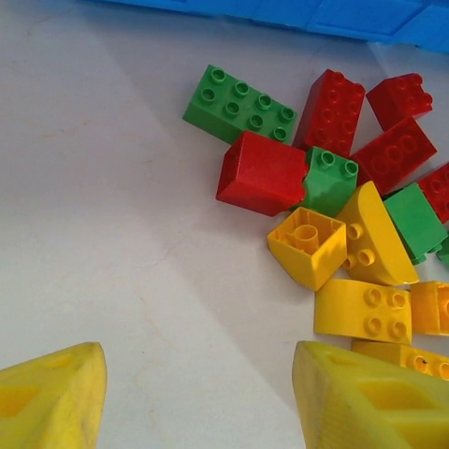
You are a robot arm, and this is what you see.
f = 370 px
If I want the jaws centered on the green brick at (224, 108) vertically in the wrist view, how far up or down do I go, in cm? Roughly is fine.
4 up

How much distance separates the camera from the green brick at (224, 108), in cm? Roughly is fine. Number only.
21

my fingertips and the yellow brick at (308, 243), less than 7 cm apart?
No.

